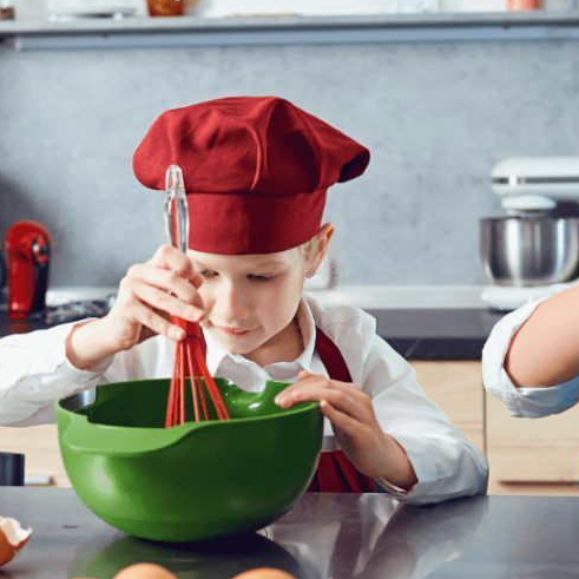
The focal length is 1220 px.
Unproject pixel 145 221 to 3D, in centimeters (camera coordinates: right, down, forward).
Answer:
(-35, -17, 299)

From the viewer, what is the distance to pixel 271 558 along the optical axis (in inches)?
35.2

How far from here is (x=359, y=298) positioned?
2.90m

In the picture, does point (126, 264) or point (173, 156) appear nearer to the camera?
point (173, 156)

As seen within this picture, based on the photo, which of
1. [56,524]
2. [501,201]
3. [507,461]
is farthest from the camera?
[501,201]

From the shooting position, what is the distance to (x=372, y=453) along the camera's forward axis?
1.10m

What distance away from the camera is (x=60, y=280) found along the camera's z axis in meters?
3.01

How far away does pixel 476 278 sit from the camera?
9.63 feet

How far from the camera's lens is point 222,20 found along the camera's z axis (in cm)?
276

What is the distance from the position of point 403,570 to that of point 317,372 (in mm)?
533

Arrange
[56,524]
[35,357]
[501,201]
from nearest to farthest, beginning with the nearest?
1. [56,524]
2. [35,357]
3. [501,201]

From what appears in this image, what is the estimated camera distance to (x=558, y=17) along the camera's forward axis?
2.69 meters

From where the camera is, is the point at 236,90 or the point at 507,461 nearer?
the point at 507,461

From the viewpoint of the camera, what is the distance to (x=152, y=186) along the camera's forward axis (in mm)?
1282

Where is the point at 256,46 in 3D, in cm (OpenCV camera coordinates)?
(-8, -57, 295)

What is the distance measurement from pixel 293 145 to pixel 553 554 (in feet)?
1.68

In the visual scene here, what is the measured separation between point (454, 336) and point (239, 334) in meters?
1.10

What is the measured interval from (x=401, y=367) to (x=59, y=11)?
1738mm

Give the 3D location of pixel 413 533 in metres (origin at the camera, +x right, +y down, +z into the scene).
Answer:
(0.10, 0.20, 0.98)

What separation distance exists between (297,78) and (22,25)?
0.65 meters

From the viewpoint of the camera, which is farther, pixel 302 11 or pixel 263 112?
pixel 302 11

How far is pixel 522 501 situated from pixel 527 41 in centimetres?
197

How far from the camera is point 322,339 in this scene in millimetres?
1428
